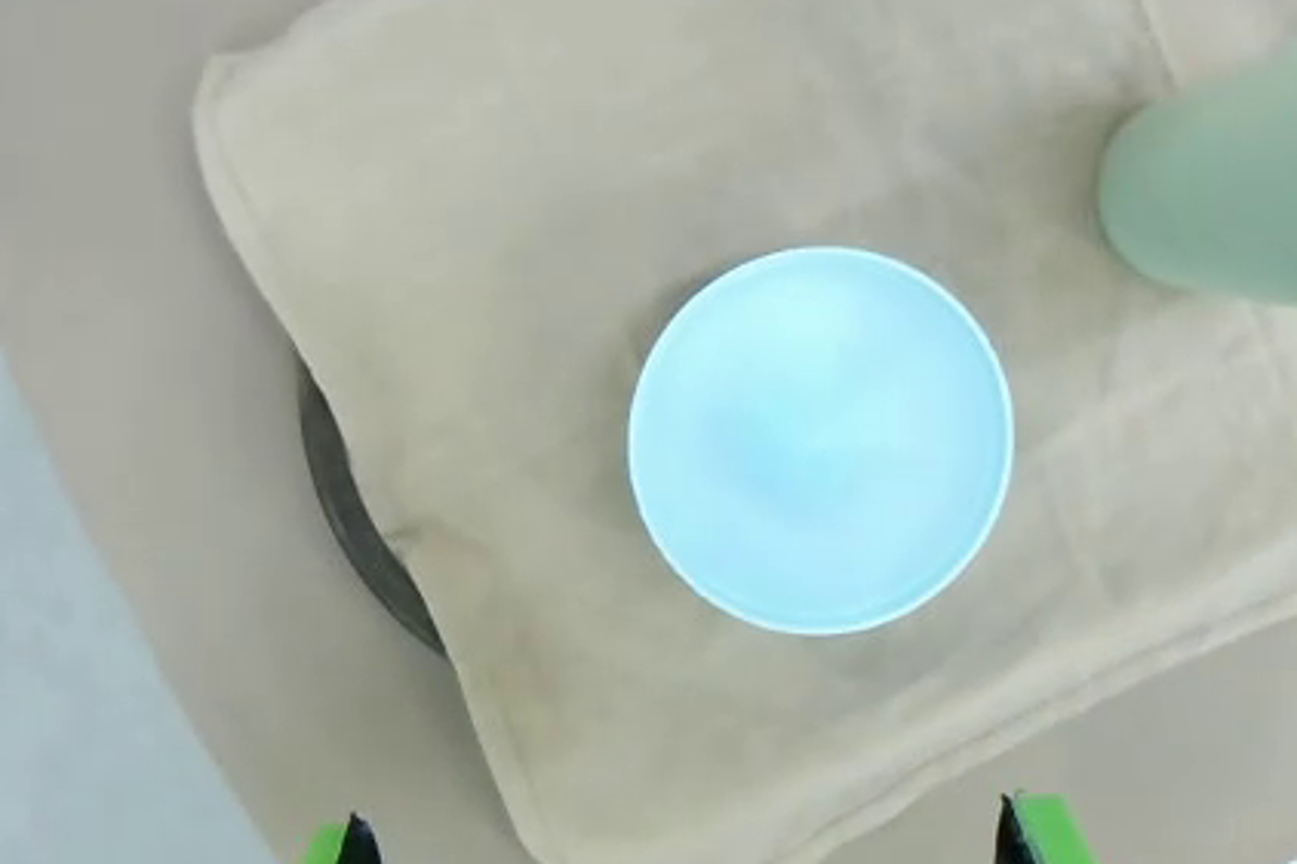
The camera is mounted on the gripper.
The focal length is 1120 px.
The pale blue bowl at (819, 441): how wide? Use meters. I'd say 0.125 meters.
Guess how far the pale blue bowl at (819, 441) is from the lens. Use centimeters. The camera is 36.9 centimeters from the pale blue bowl at (819, 441).
